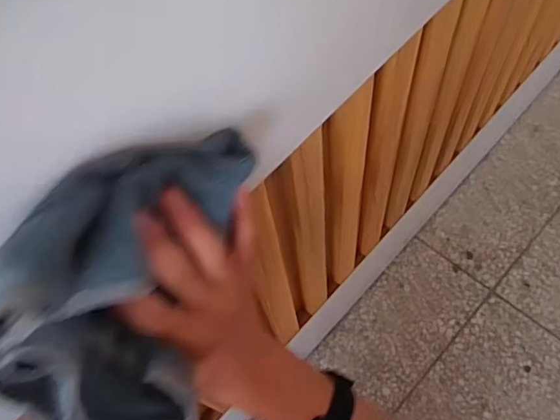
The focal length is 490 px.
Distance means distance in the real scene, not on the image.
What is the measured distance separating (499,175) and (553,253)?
0.206 m

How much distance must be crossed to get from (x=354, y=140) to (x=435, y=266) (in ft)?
2.091

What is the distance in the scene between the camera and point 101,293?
201 millimetres

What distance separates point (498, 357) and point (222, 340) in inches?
31.07

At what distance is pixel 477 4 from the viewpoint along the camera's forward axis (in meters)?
0.511

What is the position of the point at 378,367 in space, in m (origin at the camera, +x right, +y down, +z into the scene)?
(0.189, 0.303, 0.936)

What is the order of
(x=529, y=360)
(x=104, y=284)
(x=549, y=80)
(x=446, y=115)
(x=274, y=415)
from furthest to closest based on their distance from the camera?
(x=549, y=80) > (x=529, y=360) > (x=446, y=115) > (x=274, y=415) > (x=104, y=284)

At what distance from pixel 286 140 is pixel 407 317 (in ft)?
2.374

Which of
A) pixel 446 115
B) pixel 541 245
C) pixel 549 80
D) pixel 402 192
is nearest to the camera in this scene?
pixel 446 115

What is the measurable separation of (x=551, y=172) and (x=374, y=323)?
540 millimetres

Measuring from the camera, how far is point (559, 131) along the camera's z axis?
1.168 m

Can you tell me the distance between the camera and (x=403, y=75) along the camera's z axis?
0.469 meters

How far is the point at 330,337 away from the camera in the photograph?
971mm

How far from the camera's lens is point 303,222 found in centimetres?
48.7

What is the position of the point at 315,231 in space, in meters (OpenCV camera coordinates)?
(0.038, 0.023, 0.537)

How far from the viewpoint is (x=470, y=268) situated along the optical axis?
1.019 meters

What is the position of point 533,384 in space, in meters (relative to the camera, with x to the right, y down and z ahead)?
(0.467, 0.323, 0.904)

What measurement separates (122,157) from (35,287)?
73 millimetres

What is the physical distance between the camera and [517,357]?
0.927m

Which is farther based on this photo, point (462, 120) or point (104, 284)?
point (462, 120)

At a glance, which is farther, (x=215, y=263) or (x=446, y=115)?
(x=446, y=115)

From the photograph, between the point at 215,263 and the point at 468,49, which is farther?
the point at 468,49

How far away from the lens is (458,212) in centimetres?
107.6
